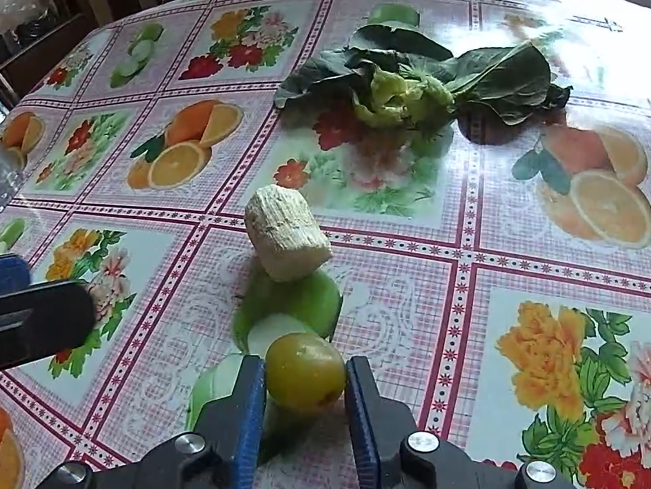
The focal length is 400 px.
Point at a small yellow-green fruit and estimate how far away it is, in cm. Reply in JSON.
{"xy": [306, 370], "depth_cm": 11.5}
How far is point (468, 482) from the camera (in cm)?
6.4
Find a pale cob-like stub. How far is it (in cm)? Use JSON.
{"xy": [286, 240], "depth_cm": 14.6}
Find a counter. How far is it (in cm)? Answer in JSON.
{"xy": [517, 235], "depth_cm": 15.0}
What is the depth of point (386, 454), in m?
0.077
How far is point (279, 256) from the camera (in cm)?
14.6
